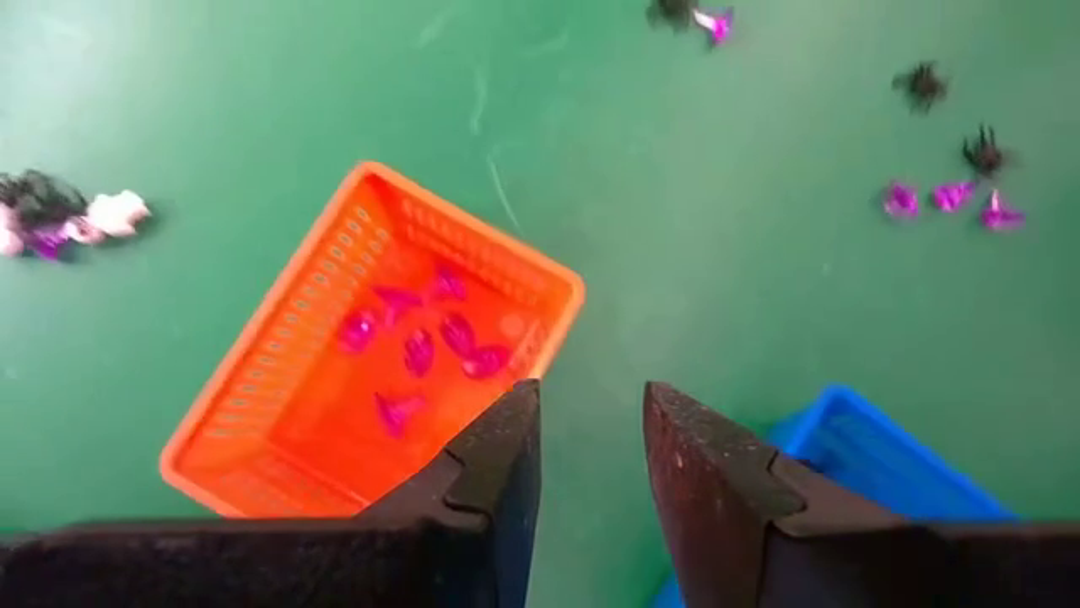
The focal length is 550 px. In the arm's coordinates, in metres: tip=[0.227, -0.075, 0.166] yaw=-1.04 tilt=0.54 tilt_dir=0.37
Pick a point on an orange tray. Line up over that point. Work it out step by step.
Orange tray: at (282, 450)
Going straight down, the gripper lands at: (534, 408)
Gap right in the picture ≈ -0.122 m
Gap up in the picture ≈ -0.020 m
Picture right, in the arm's axes = (cos(yaw), sin(yaw)) = (cos(-1.04), sin(-1.04)) = (0.506, -0.862)
Picture up, in the arm's axes = (-sin(yaw), cos(yaw)) = (0.862, 0.506)
Move = gap right × picture right + gap up × picture up = -0.122 × (0.506, -0.862) + (-0.020) × (0.862, 0.506) = (-0.079, 0.095) m
Target = tip + move = (0.227, -0.075) + (-0.079, 0.095) = (0.148, 0.020) m
Length of the move = √((-0.079)² + 0.095²) = 0.124 m
Already lined up (within 0.02 m)? 0.124 ≥ 0.02, so no
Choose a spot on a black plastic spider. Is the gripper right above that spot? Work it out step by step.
Black plastic spider: at (920, 83)
Going straight down, the gripper lands at: (534, 408)
Gap right in the picture ≈ 0.228 m
Gap up in the picture ≈ 0.189 m
Picture right, in the arm's axes = (cos(yaw), sin(yaw)) = (cos(-1.04), sin(-1.04)) = (0.506, -0.862)
Picture up, in the arm's axes = (-sin(yaw), cos(yaw)) = (0.862, 0.506)
Move = gap right × picture right + gap up × picture up = 0.228 × (0.506, -0.862) + 0.189 × (0.862, 0.506) = (0.278, -0.101) m
Target = tip + move = (0.227, -0.075) + (0.278, -0.101) = (0.505, -0.176) m
Length of the move = √(0.278² + (-0.101)²) = 0.296 m
Lined up (within 0.02 m)? 0.296 ≥ 0.02, so no
